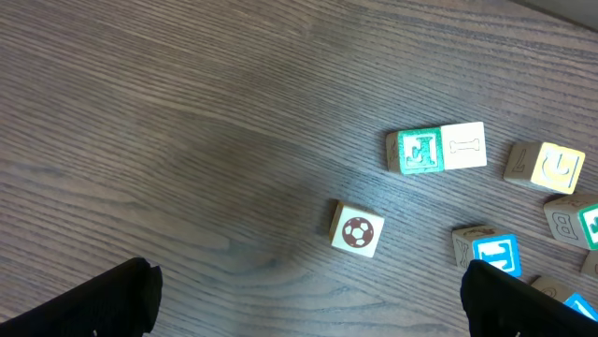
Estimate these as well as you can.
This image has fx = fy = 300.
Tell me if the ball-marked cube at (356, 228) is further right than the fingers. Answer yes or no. yes
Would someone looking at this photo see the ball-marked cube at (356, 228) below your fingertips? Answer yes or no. no
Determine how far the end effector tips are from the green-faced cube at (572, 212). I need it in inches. about 8.9 inches
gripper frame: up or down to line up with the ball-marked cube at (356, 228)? down
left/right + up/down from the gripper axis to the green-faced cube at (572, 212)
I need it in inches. right: 7.6 inches, down: 1.9 inches
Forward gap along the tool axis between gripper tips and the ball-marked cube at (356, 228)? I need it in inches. about 4.0 inches
